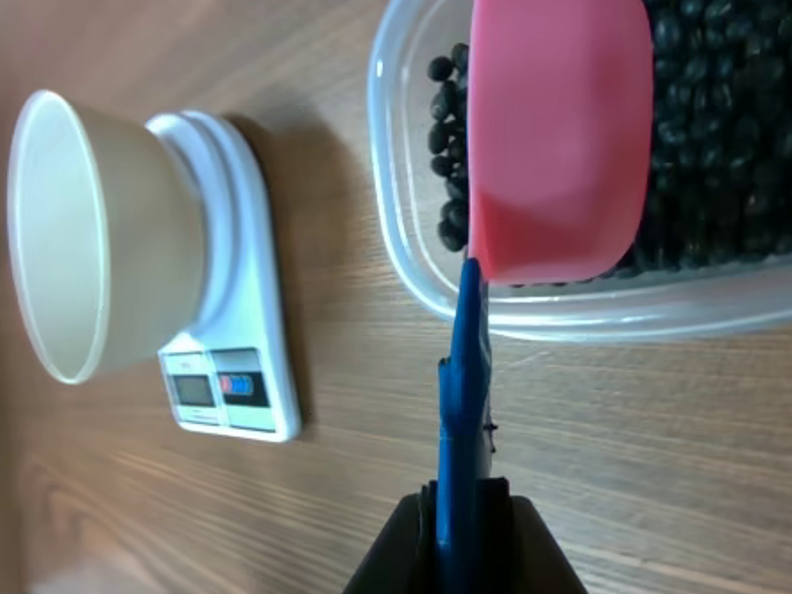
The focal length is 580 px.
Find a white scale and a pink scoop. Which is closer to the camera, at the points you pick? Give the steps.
White scale: at (222, 358), depth ≈ 38.4 cm
Pink scoop: at (560, 61), depth ≈ 10.5 cm
Compare the depths: 10.5 < 38.4
Closer: pink scoop
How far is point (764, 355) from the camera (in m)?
0.192
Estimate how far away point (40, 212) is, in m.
0.387
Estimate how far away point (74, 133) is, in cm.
36.1
